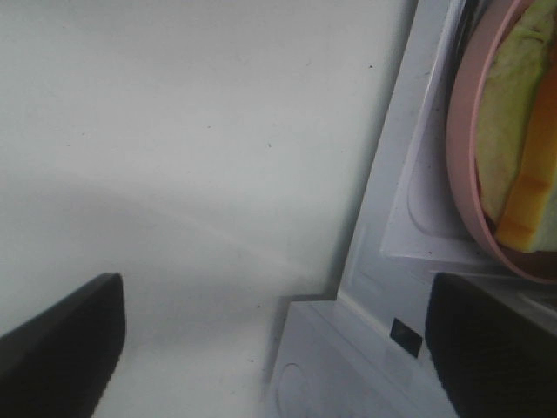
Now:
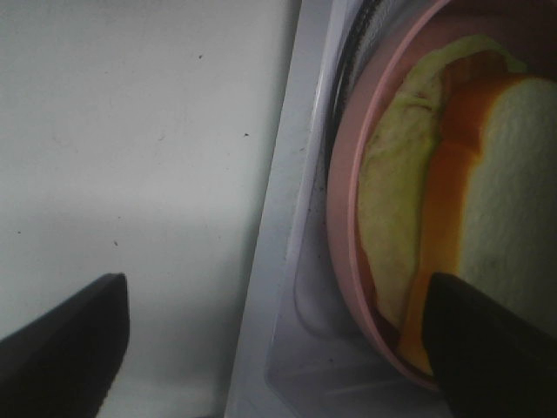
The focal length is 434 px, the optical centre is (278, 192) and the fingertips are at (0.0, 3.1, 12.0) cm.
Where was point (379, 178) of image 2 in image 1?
[493, 97]
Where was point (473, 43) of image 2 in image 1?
out of view
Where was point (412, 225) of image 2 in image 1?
[517, 139]
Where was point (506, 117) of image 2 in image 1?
out of view
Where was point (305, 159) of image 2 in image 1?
[428, 81]
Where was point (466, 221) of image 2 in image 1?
out of view
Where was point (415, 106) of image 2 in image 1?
[530, 38]
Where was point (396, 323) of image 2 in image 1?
[494, 217]
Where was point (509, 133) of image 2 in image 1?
out of view
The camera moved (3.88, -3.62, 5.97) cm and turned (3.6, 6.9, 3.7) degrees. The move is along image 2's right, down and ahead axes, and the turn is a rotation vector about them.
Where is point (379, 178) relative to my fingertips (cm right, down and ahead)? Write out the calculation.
In image 1: (493, 97)
Lens distortion: small
Without the rotation = (493, 97) rotated by (-3.6, -6.9, -3.7) degrees = (424, 118)
Disparity in y = 118 − 178 = -60 px
Pixels from centre = 118 − 192 = -74 px
Depth = (focal length × move down − pixels from centre × move ahead) ÷ disparity = (434 × (-3.62) − (-74) × 5.97) ÷ (-60) = (-1571.08 − (-441.78)) ÷ (-60) = -1129.3 ÷ (-60) = 18.8 cm
Right of the camera = (x − centre x) × depth ÷ focal length = (379 − 278) × 18.8 ÷ 434 = 4.4 cm
Down from the camera = (y − centre y) × depth ÷ focal length = (178 − 192) × 18.8 ÷ 434 = -0.6 cm
Offset = (right, down, depth) − fingertips = (4.4, -0.6, 18.8) − (0.0, 3.1, 12.0) = (4.4, -3.7, 6.8) cm
Between the fingers? no
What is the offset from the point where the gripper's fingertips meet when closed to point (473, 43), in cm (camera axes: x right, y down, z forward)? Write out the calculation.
In image 1: out of view, so can't triangulate
Depth by eye ≈ 20.0 cm
Right of the camera ≈ 8.8 cm
Down from the camera ≈ -6.8 cm
Offset = (right, down, depth) − fingertips = (8.8, -6.8, 20.0) − (0.0, 3.1, 12.0) = (8.8, -9.9, 8.0) cm
Between the fingers? no
